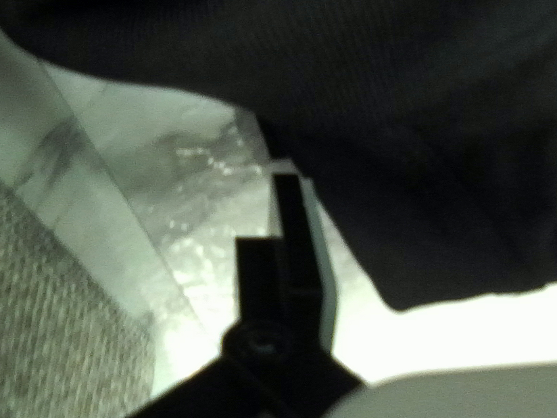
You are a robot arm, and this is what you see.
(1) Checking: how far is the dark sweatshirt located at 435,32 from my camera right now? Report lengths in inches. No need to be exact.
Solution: 5 in
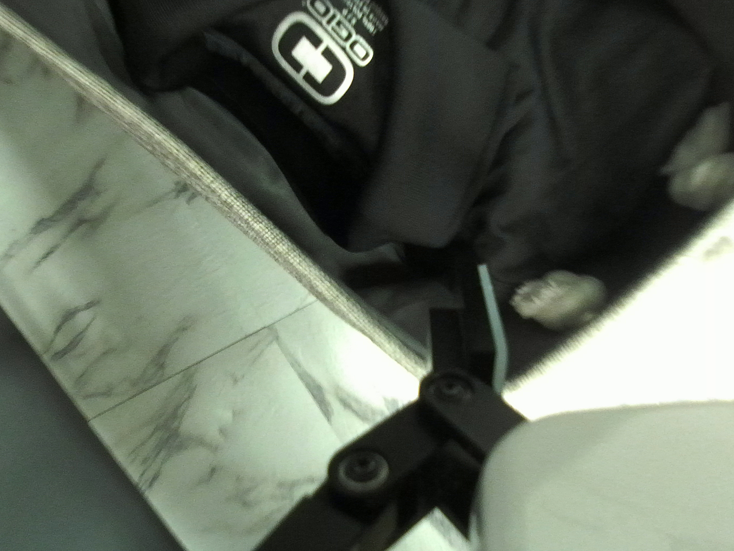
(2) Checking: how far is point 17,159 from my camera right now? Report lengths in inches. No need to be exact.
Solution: 14 in
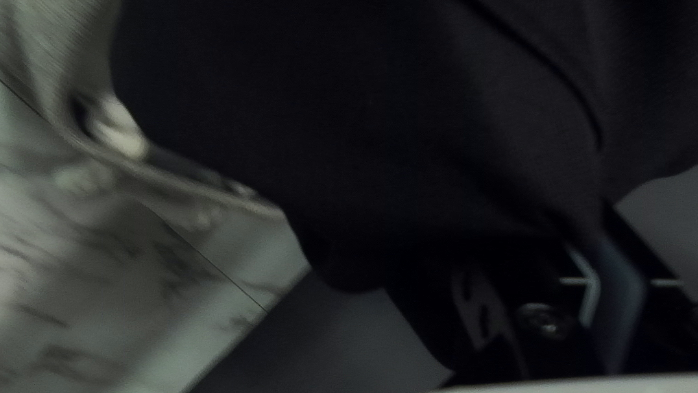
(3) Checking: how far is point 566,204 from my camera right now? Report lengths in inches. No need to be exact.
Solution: 5 in
